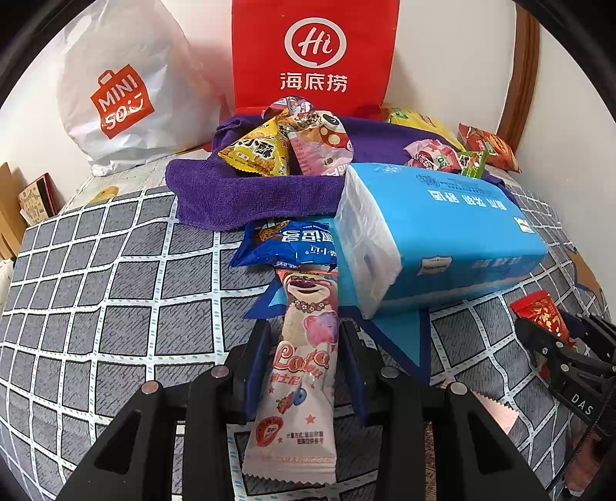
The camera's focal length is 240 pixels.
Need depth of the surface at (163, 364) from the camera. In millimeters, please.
About 105 mm.

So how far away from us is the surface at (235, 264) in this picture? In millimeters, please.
About 133 mm.

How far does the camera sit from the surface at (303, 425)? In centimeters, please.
About 7.0 cm.

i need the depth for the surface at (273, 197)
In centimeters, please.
About 15.6 cm.

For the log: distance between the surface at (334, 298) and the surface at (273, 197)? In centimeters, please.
About 8.4 cm.

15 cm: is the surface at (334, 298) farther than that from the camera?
No.

